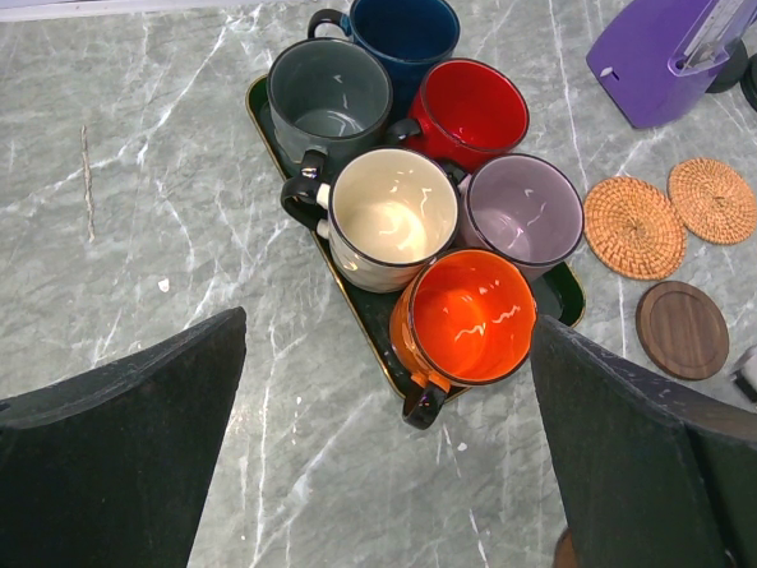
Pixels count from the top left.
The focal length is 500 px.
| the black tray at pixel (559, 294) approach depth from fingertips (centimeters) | 18 |
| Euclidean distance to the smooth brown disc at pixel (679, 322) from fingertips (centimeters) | 39 |
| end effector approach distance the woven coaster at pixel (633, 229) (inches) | 10 |
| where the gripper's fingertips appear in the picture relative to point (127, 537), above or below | above |
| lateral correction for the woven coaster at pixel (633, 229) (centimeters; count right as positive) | +22 |
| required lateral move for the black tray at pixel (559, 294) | right |
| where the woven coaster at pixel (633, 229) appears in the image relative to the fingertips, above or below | above |
